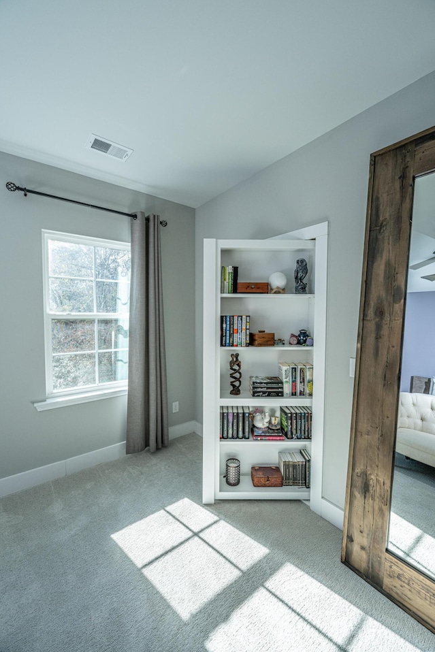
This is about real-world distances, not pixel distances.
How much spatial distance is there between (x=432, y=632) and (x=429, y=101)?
245 cm

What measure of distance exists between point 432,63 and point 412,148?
412 millimetres

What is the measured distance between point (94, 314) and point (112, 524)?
5.47 feet

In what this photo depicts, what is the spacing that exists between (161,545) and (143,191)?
289cm

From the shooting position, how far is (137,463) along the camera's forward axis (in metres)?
2.71

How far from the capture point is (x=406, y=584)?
4.50 feet

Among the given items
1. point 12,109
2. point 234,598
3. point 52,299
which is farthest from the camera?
point 52,299

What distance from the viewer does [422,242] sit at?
1.38 metres

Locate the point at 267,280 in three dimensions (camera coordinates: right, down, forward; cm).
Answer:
(40, -37, 238)

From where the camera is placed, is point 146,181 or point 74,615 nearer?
point 74,615

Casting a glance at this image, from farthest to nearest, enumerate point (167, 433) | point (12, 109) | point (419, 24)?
point (167, 433)
point (12, 109)
point (419, 24)

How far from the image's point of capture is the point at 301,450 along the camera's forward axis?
233cm

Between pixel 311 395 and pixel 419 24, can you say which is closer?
pixel 419 24

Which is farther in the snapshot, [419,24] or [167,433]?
[167,433]

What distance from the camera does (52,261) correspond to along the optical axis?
246cm

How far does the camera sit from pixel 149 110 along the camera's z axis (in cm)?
174

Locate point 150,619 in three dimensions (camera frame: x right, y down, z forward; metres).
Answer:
(-0.31, 1.34, 1.33)

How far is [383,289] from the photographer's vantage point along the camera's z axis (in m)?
1.50

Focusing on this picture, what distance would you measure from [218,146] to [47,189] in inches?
55.3

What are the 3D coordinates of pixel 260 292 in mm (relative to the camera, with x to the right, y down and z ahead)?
(320, -251, 2190)

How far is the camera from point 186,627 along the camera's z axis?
1299mm

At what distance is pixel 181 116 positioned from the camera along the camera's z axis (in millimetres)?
1786

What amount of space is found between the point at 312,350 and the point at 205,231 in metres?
1.76
